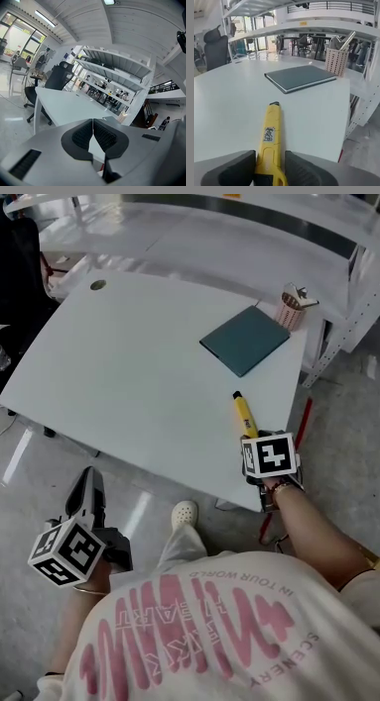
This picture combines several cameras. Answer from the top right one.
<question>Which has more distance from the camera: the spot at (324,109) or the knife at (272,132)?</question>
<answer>spot at (324,109)</answer>
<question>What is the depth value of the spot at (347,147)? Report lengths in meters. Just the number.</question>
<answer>0.843</answer>
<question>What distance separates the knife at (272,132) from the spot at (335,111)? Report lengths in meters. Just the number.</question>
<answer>0.140</answer>
